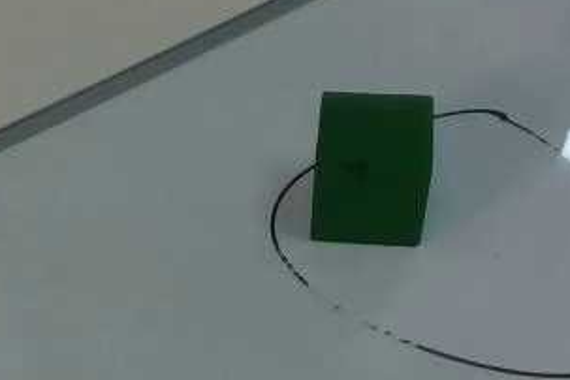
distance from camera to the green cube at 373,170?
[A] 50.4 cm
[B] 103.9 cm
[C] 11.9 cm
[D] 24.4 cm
A
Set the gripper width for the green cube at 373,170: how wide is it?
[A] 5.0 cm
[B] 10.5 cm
A
